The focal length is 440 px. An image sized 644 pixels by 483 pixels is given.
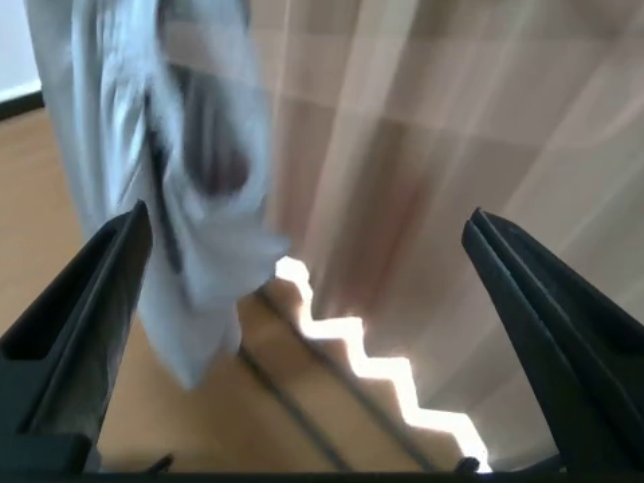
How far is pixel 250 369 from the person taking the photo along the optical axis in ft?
3.546

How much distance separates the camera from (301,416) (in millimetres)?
1030

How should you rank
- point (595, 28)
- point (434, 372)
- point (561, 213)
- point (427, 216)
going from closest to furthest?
point (595, 28), point (561, 213), point (427, 216), point (434, 372)

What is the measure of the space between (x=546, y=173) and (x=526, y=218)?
86 mm

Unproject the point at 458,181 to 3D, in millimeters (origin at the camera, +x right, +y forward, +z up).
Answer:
(221, 736, 97)

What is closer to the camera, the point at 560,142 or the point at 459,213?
the point at 560,142

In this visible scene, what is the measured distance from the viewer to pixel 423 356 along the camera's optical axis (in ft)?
3.376

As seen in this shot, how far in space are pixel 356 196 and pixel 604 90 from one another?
0.492 meters

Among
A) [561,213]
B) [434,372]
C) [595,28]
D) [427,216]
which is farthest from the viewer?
[434,372]

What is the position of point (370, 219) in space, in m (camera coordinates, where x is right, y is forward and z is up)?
(0.099, 0.911, 0.045)

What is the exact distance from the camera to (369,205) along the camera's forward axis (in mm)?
899

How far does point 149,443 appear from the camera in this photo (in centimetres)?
94.5

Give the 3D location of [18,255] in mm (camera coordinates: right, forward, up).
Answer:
(-913, 1220, -42)

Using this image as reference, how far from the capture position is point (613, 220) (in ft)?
1.996

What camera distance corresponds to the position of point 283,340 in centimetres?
114.2

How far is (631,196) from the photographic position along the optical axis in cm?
57.9

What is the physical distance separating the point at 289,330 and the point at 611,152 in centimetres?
82.1

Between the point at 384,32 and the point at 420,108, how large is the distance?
13.7 cm

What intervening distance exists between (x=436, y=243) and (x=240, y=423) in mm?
606

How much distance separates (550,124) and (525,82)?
0.215 feet

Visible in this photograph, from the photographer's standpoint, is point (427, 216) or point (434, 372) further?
point (434, 372)

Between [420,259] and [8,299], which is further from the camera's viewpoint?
[8,299]

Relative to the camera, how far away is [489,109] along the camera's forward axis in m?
0.643
